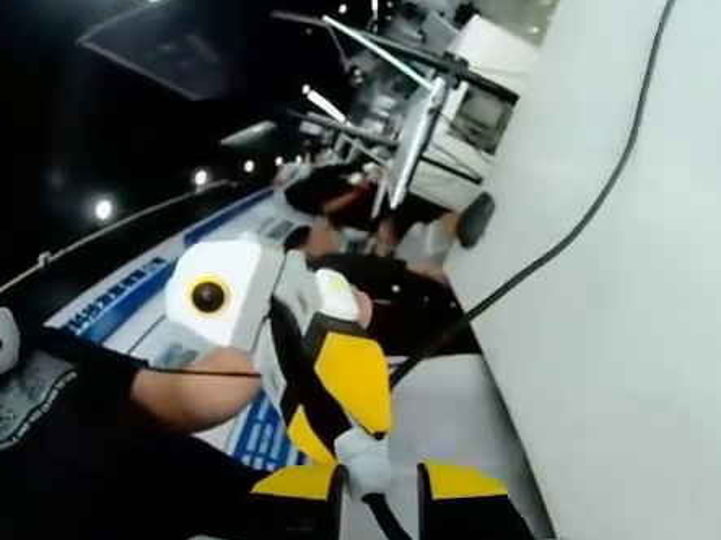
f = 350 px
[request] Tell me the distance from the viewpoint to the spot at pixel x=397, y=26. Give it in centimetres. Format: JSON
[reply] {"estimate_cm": 398.9}
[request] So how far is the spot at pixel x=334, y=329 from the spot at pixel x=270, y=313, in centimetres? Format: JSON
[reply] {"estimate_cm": 7.1}
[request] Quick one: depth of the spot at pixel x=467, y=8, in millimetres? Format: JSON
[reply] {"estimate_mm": 3767}
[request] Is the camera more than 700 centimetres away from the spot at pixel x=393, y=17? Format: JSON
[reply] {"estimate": false}
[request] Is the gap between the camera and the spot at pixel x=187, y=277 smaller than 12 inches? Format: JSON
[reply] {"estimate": true}
